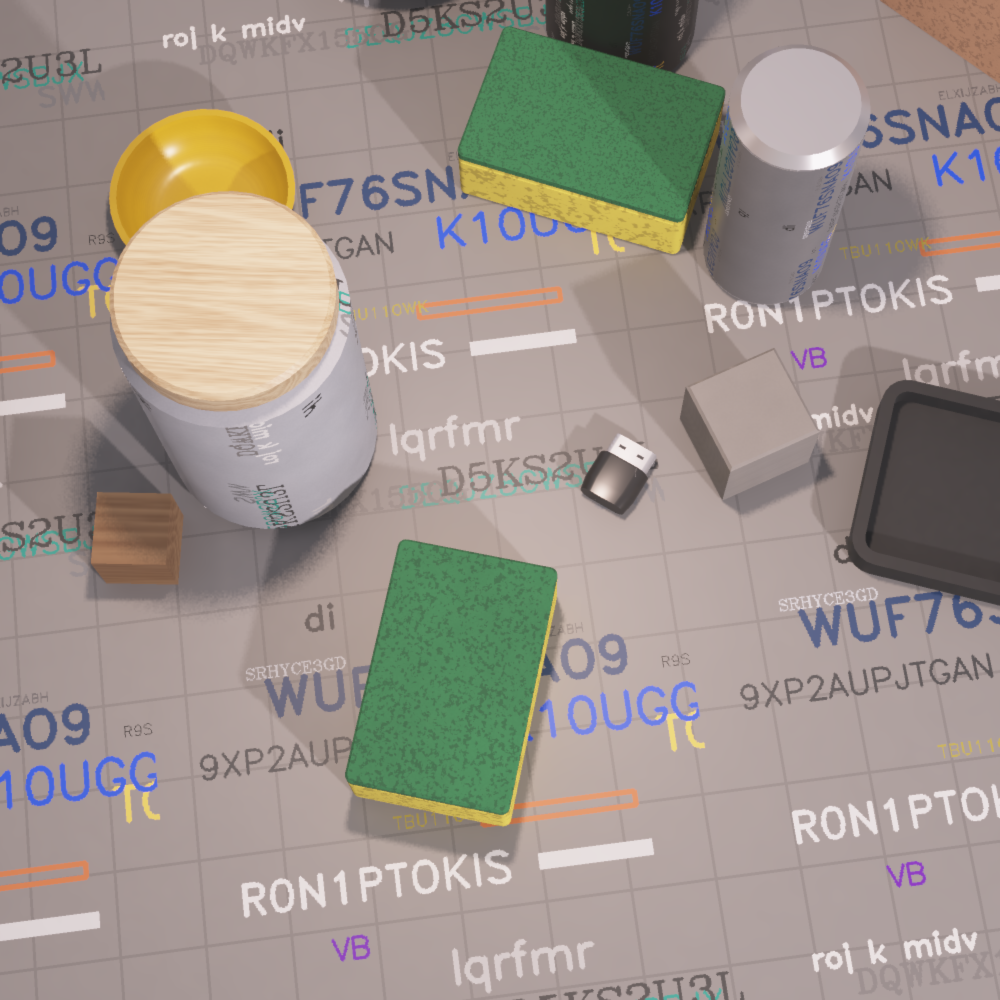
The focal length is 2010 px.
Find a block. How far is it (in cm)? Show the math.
Position in the image: (748, 423)
Endpoints: (722, 370), (775, 476)
Size in pixels = √((775 - 722)² + (476 - 370)²) = 119 px
Physical size ≈ 5.1 cm
Depth = focal length · physical size / size in pixels = 2010 · 5.1 / 119 = 86.1 cm
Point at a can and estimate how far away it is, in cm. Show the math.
Position in the image: (783, 171)
Endpoints: (719, 154), (845, 194)
Size in pixels = √((845 - 719)² + (194 - 154)²) = 132 px
Physical size ≈ 5.2 cm
Depth = focal length · physical size / size in pixels = 2010 · 5.2 / 132 = 79.2 cm
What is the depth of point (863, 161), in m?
0.89
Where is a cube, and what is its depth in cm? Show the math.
Position in the image: (137, 538)
Endpoints: (136, 583), (138, 493)
Size in pixels = √((138 - 136)² + (583 - 493)²) = 90 px
Physical size ≈ 3.9 cm
Depth = focal length · physical size / size in pixels = 2010 · 3.9 / 90 = 87.1 cm
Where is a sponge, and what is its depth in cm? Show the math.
Position in the image: (453, 682)
Endpoints: (425, 810), (478, 553)
Size in pixels = √((478 - 425)² + (810 - 553)²) = 262 px
Physical size ≈ 10.3 cm
Depth = focal length · physical size / size in pixels = 2010 · 10.3 / 262 = 79.0 cm
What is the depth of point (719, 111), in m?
0.86
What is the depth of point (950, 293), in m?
0.87
